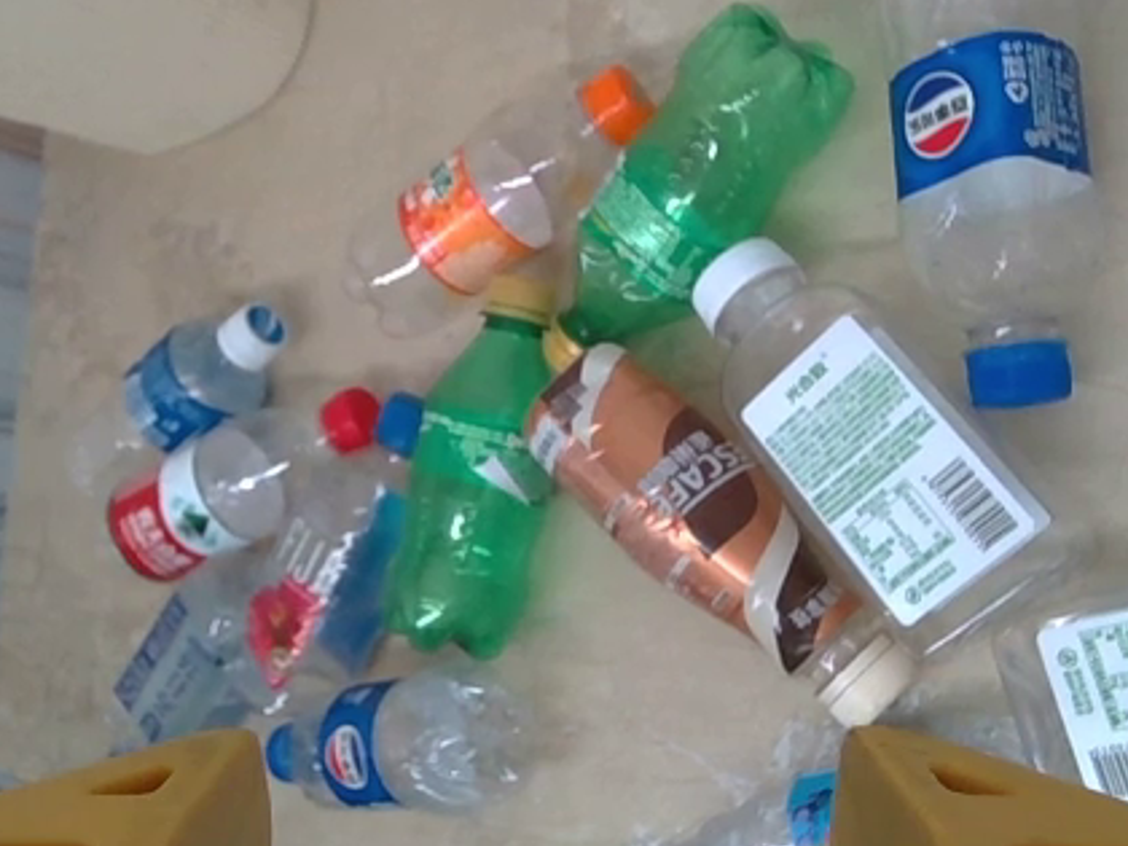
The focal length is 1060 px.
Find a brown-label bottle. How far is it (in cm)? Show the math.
Pixel: (653, 471)
Opposite edges: (559, 374), (825, 640)
Size in pixels = √((825 - 559)² + (640 - 374)²) = 376 px
True size ≈ 13.4 cm
Distance = focal length × true size / size in pixels = 1060 × 13.4 / 376 = 37.8 cm
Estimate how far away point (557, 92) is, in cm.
50.1
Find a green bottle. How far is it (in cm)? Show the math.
Pixel: (756, 100)
Opposite edges: (628, 149), (755, 230)
Size in pixels = √((755 - 628)² + (230 - 149)²) = 151 px
True size ≈ 5.6 cm
Distance = focal length × true size / size in pixels = 1060 × 5.6 / 151 = 39.3 cm
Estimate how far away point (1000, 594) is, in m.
0.318
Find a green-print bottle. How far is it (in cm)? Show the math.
Pixel: (476, 490)
Opposite edges: (449, 640), (520, 276)
Size in pixels = √((520 - 449)² + (640 - 276)²) = 371 px
True size ≈ 15.5 cm
Distance = focal length × true size / size in pixels = 1060 × 15.5 / 371 = 44.3 cm
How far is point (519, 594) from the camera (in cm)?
45.0
